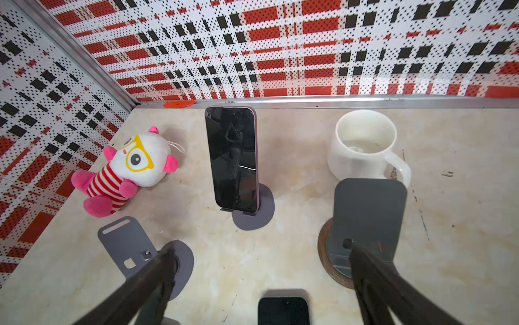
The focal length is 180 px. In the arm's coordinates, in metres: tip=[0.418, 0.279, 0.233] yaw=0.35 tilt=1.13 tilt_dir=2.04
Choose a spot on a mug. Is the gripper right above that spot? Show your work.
Mug: pixel (352, 159)
Where the gripper would land: (297, 289)
Gap right in the image ~ 0.102 m
Gap up in the image ~ 0.139 m
Image right, in the arm's axes = (cos(yaw), sin(yaw)) = (cos(0.35), sin(0.35)) = (0.939, 0.343)
Image up, in the arm's axes = (-sin(yaw), cos(yaw)) = (-0.343, 0.939)
Move = gap right * image right + gap up * image up = 0.102 * (0.939, 0.343) + 0.139 * (-0.343, 0.939) = (0.048, 0.166) m
Goal = tip + move = (0.418, 0.279) + (0.048, 0.166) = (0.466, 0.445) m
Length of the move = sqrt(0.048**2 + 0.166**2) = 0.173 m
Lined up (within 0.02 m)? 0.173 >= 0.02, so no
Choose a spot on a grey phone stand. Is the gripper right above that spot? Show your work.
Grey phone stand: pixel (123, 237)
Where the gripper would land: (297, 289)
Gap right in the image ~ -0.223 m
Gap up in the image ~ 0.054 m
Image right, in the arm's axes = (cos(yaw), sin(yaw)) = (cos(0.35), sin(0.35)) = (0.939, 0.343)
Image up, in the arm's axes = (-sin(yaw), cos(yaw)) = (-0.343, 0.939)
Move = gap right * image right + gap up * image up = -0.223 * (0.939, 0.343) + 0.054 * (-0.343, 0.939) = (-0.228, -0.026) m
Goal = tip + move = (0.418, 0.279) + (-0.228, -0.026) = (0.190, 0.253) m
Length of the move = sqrt((-0.228)**2 + (-0.026)**2) = 0.229 m
Lined up (within 0.02 m)? 0.229 >= 0.02, so no
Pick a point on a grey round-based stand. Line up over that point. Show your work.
Grey round-based stand: pixel (247, 221)
Where the gripper would land: (297, 289)
Gap right in the image ~ -0.077 m
Gap up in the image ~ 0.096 m
Image right, in the arm's axes = (cos(yaw), sin(yaw)) = (cos(0.35), sin(0.35)) = (0.939, 0.343)
Image up, in the arm's axes = (-sin(yaw), cos(yaw)) = (-0.343, 0.939)
Move = gap right * image right + gap up * image up = -0.077 * (0.939, 0.343) + 0.096 * (-0.343, 0.939) = (-0.105, 0.064) m
Goal = tip + move = (0.418, 0.279) + (-0.105, 0.064) = (0.313, 0.343) m
Length of the move = sqrt((-0.105)**2 + 0.064**2) = 0.123 m
Lined up before moving (within 0.02 m)? 0.123 >= 0.02, so no
